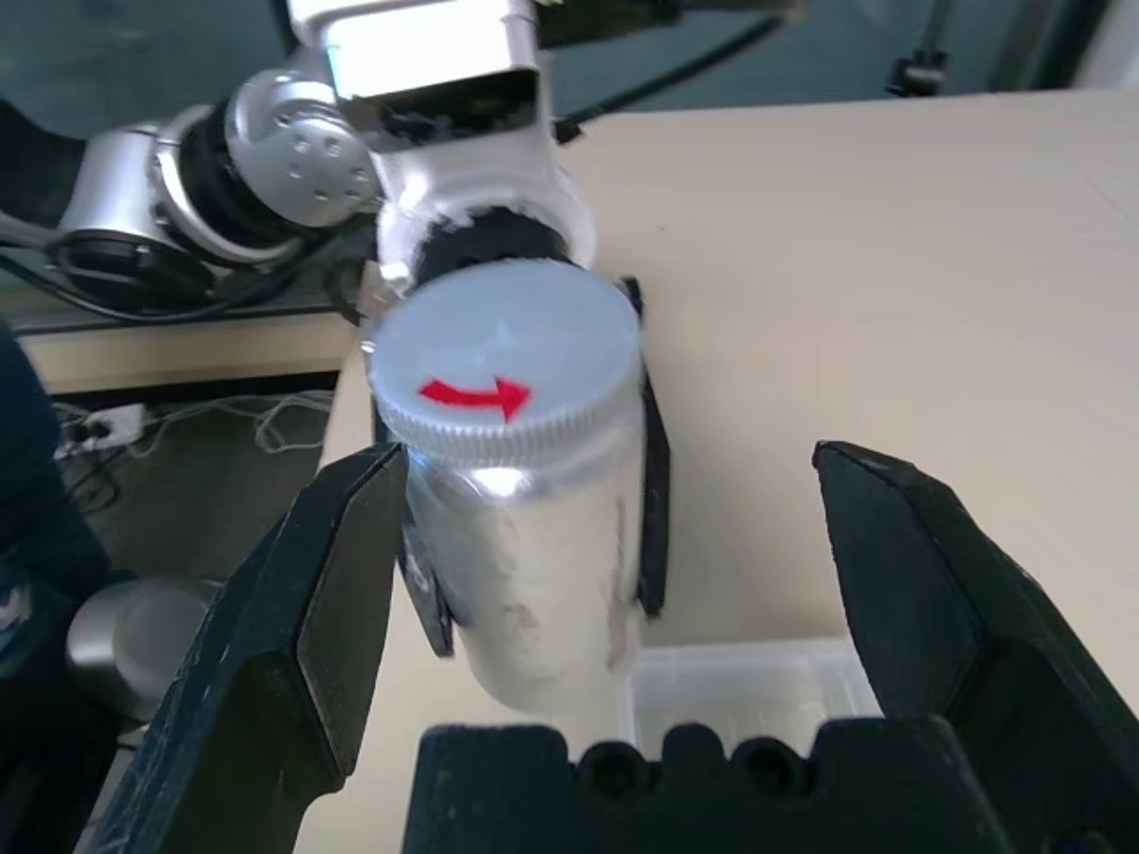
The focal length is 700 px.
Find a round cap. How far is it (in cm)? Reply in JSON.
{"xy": [511, 356], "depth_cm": 13.4}
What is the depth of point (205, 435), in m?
1.406
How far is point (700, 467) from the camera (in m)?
0.396
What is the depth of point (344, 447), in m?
0.411
